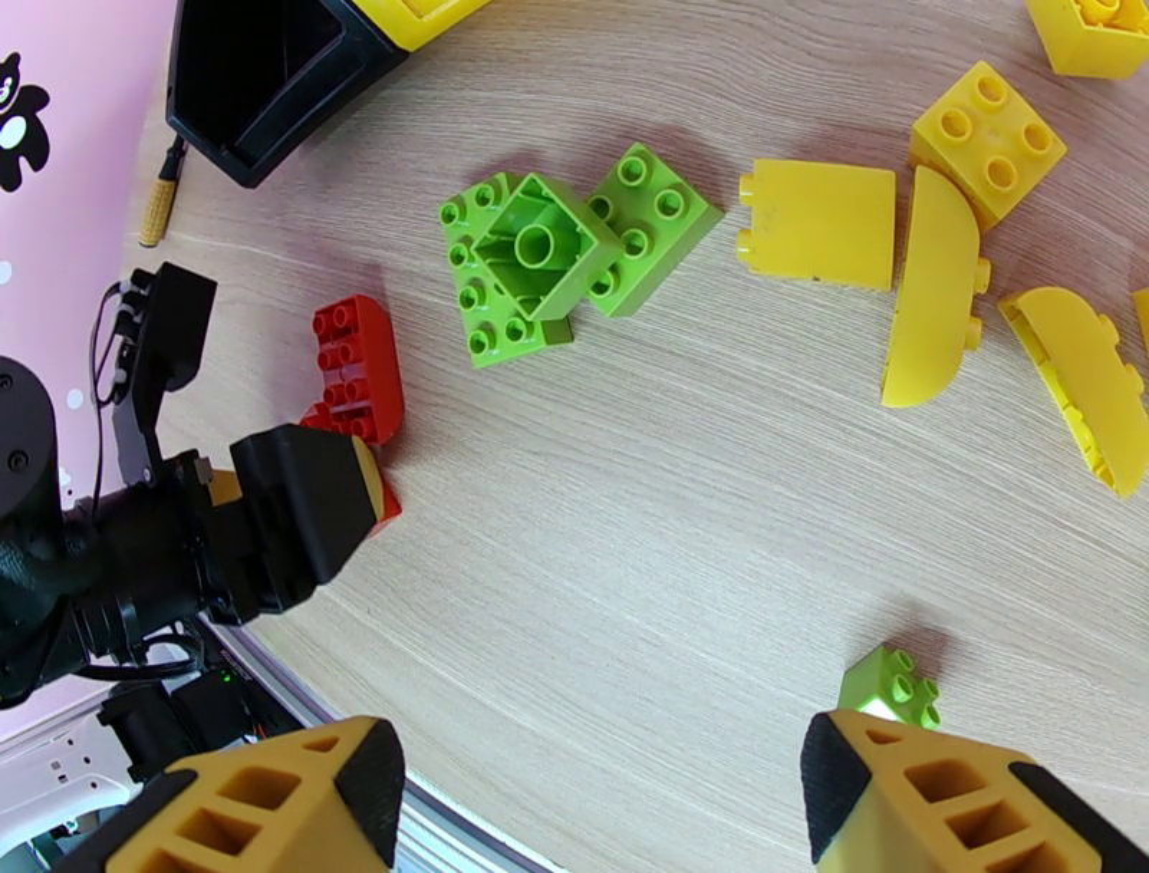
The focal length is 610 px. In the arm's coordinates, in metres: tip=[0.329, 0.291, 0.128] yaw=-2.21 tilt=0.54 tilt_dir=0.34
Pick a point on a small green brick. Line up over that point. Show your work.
Small green brick: at (891, 687)
Going straight down, the gripper lands at: (762, 538)
Error right in the picture ≈ 0.051 m
Error up in the picture ≈ -0.037 m
Picture right, in the arm's axes = (cos(yaw), sin(yaw)) = (cos(-2.21), sin(-2.21)) = (-0.597, -0.803)
Picture up, in the arm's axes = (-sin(yaw), cos(yaw)) = (0.803, -0.597)
Move = error right × picture right + error up × picture up = 0.051 × (-0.597, -0.803) + (-0.037) × (0.803, -0.597) = (-0.060, -0.019) m
Goal = tip + move = (0.329, 0.291) + (-0.060, -0.019) = (0.269, 0.272) m
Length of the move = √((-0.060)² + (-0.019)²) = 0.063 m
Lined up before moving (within 0.02 m)? 0.063 ≥ 0.02, so no
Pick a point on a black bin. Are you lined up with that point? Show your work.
Black bin: at (352, 59)
Going straight down, the gripper lands at: (762, 538)
Error right in the picture ≈ -0.146 m
Error up in the picture ≈ 0.184 m
Picture right, in the arm's axes = (cos(yaw), sin(yaw)) = (cos(-2.21), sin(-2.21)) = (-0.597, -0.803)
Picture up, in the arm's axes = (-sin(yaw), cos(yaw)) = (0.803, -0.597)
Move = error right × picture right + error up × picture up = -0.146 × (-0.597, -0.803) + 0.184 × (0.803, -0.597) = (0.235, 0.007) m
Goal = tip + move = (0.329, 0.291) + (0.235, 0.007) = (0.564, 0.298) m
Length of the move = √(0.235² + 0.007²) = 0.235 m
Lined up (within 0.02 m)? 0.235 ≥ 0.02, so no
